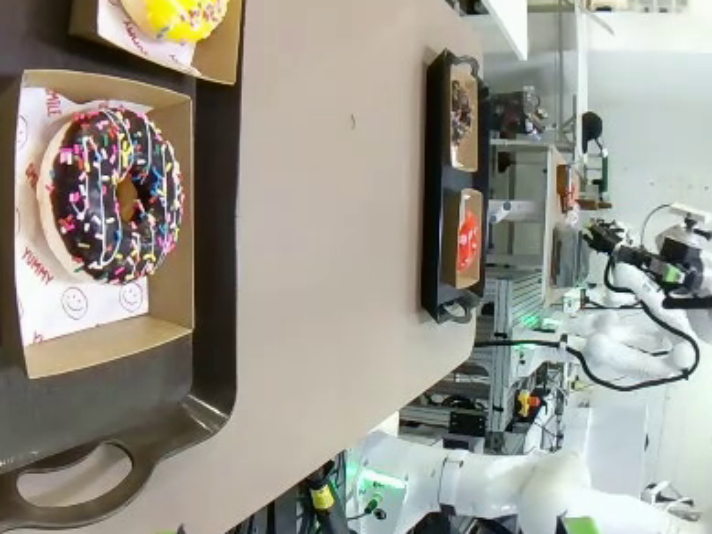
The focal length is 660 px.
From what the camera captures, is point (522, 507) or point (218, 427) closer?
point (218, 427)

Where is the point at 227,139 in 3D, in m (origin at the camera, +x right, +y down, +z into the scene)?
(-0.088, -0.088, 0.446)

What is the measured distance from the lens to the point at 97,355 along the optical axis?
33.1cm

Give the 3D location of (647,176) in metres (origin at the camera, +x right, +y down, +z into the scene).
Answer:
(2.043, -0.669, 4.349)

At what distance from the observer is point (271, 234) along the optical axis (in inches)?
21.62

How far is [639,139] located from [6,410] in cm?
466.5

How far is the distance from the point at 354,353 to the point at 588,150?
3.356m

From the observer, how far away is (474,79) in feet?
3.277

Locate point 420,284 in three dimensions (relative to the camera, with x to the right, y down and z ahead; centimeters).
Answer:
(8.7, 2.3, 90.2)

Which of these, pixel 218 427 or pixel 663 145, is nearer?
pixel 218 427

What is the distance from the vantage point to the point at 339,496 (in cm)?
99.0

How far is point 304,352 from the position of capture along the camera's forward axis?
0.611m

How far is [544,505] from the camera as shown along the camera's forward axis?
983 millimetres

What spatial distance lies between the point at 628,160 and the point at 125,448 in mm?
4579

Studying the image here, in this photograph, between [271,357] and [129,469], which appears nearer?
[129,469]

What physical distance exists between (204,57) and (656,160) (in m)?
4.501

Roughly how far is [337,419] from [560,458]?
0.541m

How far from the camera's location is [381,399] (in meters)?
0.792

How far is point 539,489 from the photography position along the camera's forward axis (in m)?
1.008

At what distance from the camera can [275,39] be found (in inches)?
21.04

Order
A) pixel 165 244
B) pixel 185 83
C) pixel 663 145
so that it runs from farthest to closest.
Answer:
1. pixel 663 145
2. pixel 185 83
3. pixel 165 244

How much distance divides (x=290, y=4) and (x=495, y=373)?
86.78 inches

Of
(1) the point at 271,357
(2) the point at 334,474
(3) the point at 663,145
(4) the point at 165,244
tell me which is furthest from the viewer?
(3) the point at 663,145
